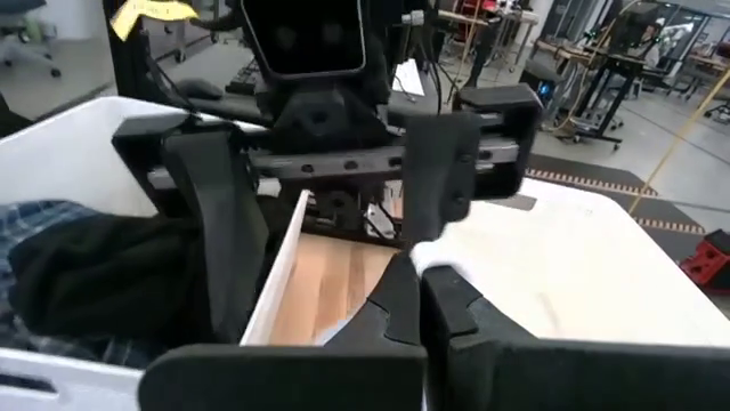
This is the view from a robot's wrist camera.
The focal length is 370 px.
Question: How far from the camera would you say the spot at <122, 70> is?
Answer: 51.0 cm, roughly.

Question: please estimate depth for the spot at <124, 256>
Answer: It's about 30.6 cm away.

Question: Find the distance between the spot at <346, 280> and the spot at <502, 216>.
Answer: Just about 26.6 cm.

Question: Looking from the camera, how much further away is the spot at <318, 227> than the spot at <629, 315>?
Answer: Approximately 21.9 cm.

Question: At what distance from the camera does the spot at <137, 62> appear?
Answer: The camera is 51.0 cm from the spot at <137, 62>.

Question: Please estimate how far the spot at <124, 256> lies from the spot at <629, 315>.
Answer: Roughly 56.4 cm.

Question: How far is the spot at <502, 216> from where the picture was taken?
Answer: It's 57.2 cm away.

